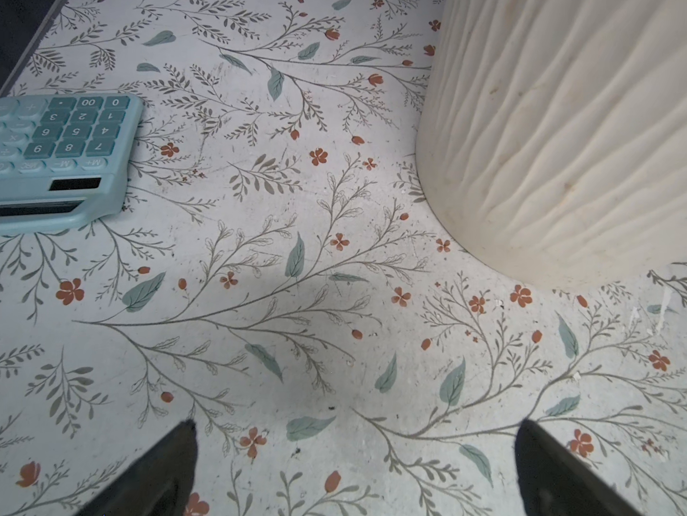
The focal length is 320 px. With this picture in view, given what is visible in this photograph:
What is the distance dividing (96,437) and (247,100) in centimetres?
26.9

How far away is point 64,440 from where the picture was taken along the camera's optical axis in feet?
0.665

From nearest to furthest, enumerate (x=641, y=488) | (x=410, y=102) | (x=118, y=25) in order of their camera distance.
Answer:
(x=641, y=488), (x=410, y=102), (x=118, y=25)

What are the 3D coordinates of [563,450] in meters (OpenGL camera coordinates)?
(0.055, -0.044, -0.078)

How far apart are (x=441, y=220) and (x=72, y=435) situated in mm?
283

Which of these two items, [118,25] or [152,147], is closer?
[152,147]

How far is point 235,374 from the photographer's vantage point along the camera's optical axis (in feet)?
0.717

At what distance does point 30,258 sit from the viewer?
245mm

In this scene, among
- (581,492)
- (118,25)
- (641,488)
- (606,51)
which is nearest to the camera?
(581,492)

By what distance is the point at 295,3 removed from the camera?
14.12 inches

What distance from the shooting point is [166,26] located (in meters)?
0.339

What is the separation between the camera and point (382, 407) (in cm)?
21.2

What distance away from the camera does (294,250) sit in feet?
0.826

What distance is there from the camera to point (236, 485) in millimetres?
196

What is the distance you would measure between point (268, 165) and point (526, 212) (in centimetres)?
20.3

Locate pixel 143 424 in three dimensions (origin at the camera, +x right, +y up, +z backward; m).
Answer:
(-0.125, -0.097, -0.207)

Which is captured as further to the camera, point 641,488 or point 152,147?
point 152,147

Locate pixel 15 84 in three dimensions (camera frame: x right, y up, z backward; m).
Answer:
(-0.300, 0.148, -0.305)

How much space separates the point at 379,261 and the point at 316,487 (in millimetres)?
145

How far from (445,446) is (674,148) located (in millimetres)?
184

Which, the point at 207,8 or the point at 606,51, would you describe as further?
the point at 207,8

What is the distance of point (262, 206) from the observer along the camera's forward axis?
0.265 m

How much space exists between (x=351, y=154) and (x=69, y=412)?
10.39 inches
